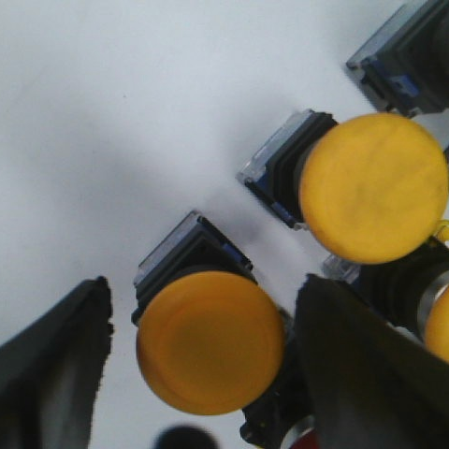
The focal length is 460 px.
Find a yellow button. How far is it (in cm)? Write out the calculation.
Pixel: (210, 339)
Opposite edges: (137, 343), (282, 343)
Span in pixels = 282 - 137 = 145 px
Actual span ≈ 3.8 cm
Depth = focal length × actual span / span in pixels = 460 × 3.8 / 145 = 12.1 cm
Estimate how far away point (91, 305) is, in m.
0.107
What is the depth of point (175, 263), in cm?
15.6
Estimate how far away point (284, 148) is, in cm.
16.2
